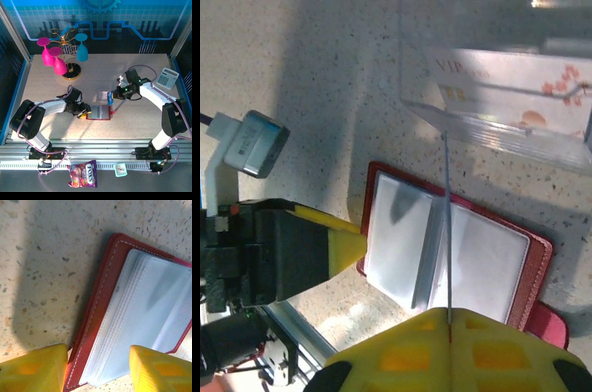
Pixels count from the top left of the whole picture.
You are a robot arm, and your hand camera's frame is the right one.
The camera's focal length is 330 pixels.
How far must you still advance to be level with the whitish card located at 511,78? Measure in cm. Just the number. 8.5
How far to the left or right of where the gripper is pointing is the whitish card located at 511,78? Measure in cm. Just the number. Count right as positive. 2.7
